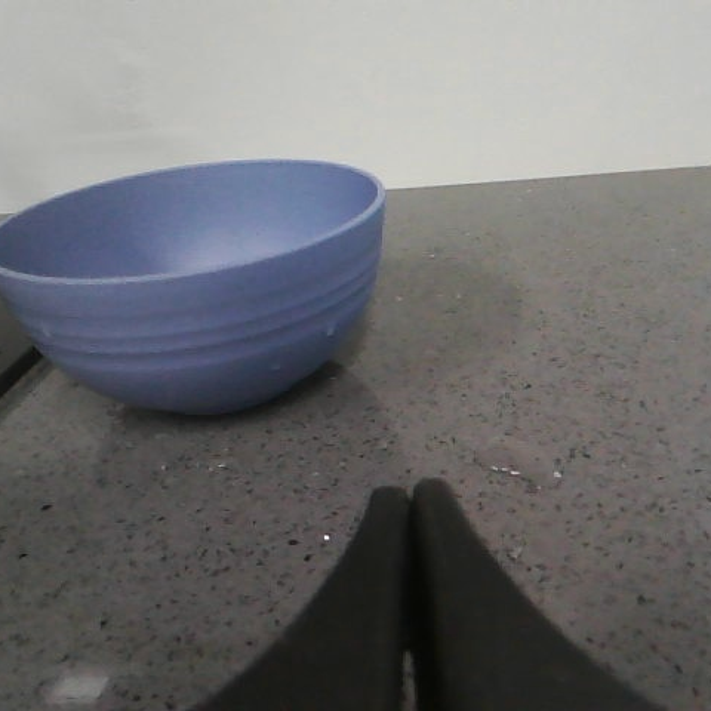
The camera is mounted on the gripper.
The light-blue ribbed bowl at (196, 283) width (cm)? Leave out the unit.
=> 12.2
